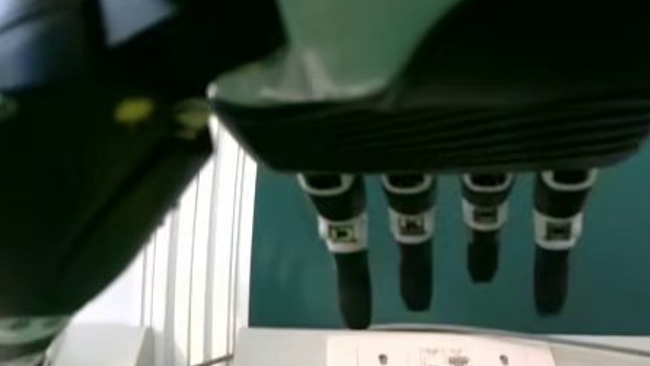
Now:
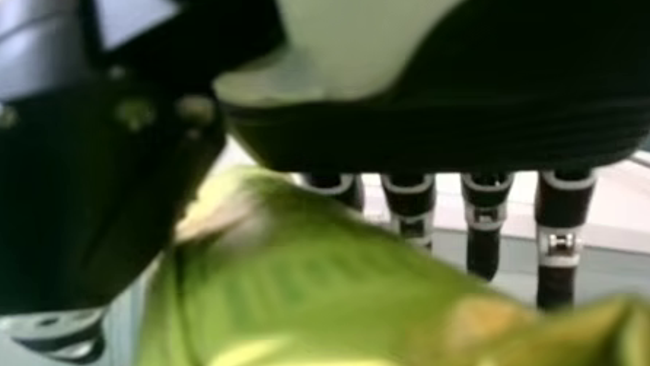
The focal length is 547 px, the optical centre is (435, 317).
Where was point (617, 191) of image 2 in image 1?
out of view
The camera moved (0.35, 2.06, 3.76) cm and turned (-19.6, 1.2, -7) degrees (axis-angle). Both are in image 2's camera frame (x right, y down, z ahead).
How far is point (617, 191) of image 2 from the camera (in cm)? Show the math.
Same point in image 1: out of view, so can't triangulate
Depth: about 47.9 cm
